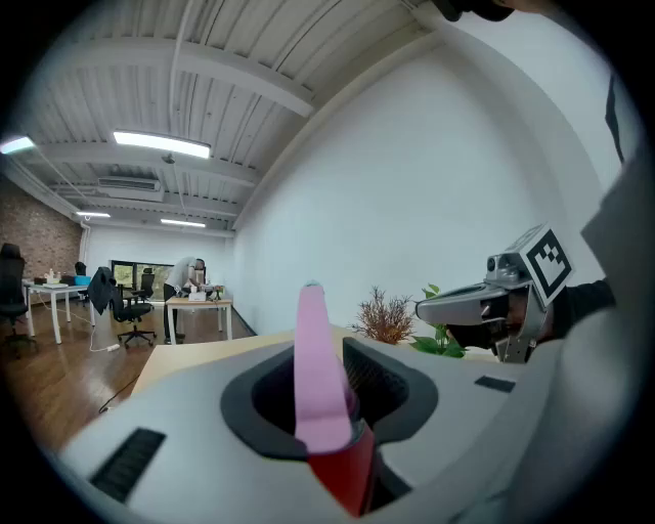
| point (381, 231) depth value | 0.864 m |
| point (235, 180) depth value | 2.484 m |
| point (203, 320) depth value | 2.973 m |
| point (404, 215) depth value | 0.759 m |
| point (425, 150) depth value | 0.659 m |
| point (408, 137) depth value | 0.725 m |
